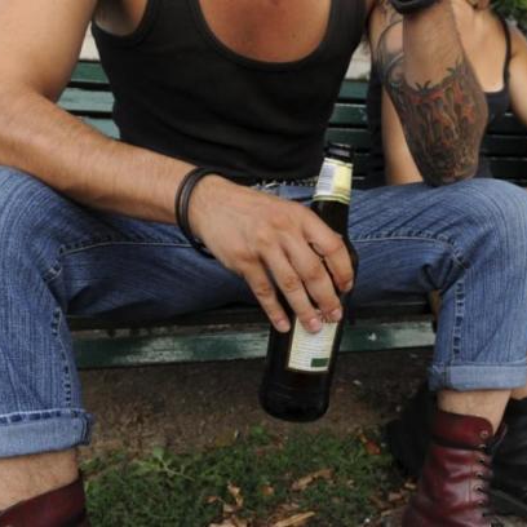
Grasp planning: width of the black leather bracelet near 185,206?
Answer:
about 6.0 centimeters
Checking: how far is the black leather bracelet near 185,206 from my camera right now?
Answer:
about 96.1 centimeters
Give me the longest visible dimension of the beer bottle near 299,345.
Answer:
about 31.7 centimeters
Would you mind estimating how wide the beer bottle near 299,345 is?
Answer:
about 6.7 centimeters
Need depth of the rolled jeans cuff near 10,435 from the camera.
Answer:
about 90.5 centimeters
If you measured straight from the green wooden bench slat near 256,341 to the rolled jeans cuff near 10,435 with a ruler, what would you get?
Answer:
about 48.7 centimeters
